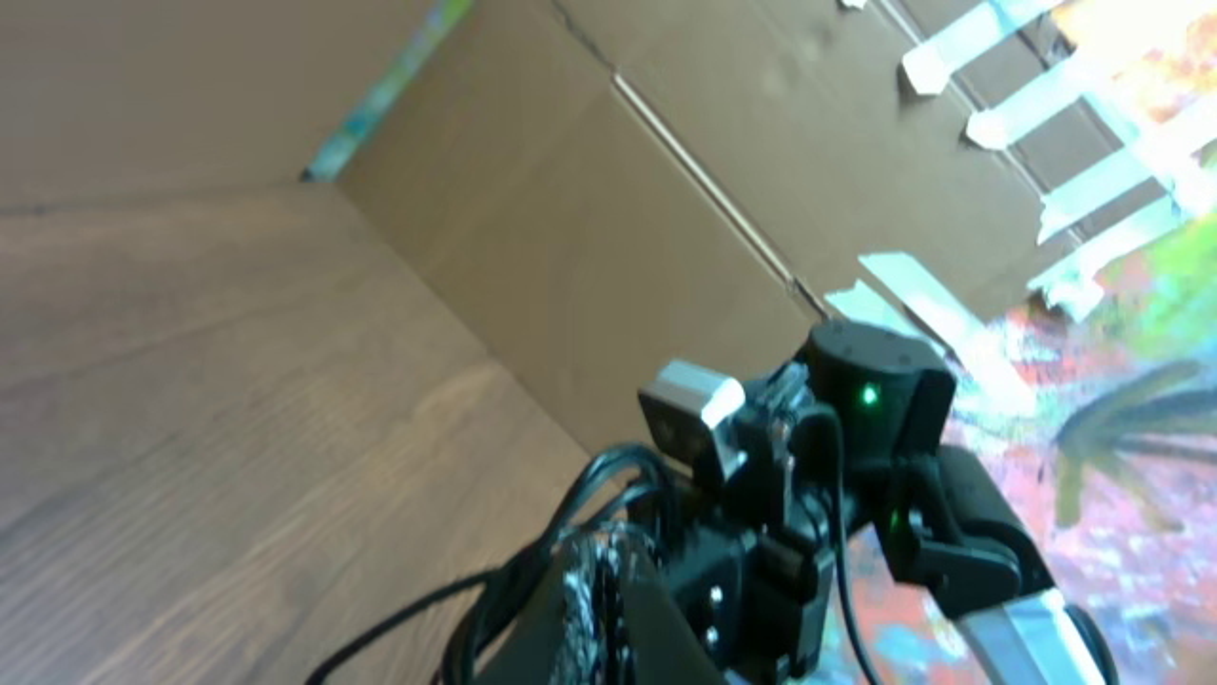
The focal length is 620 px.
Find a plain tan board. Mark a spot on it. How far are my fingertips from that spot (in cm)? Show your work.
Where the fingertips would meet: pixel (604, 562), depth ~ 9.5 cm
Plain tan board: pixel (525, 193), depth ~ 92.5 cm
Forward = object depth - fingertip depth = 92.5 - 9.5 = 83.0 cm
Right of the fingertips ~ -12.6 cm
Down from the fingertips ~ -25.8 cm
Distance = sqrt(forward**2 + right**2 + down**2) = sqrt(83.0**2 + (-12.6)**2 + (-25.8)**2) = 87.8 cm
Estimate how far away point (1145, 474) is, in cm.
87.5
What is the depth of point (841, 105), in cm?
80.4
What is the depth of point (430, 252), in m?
0.99
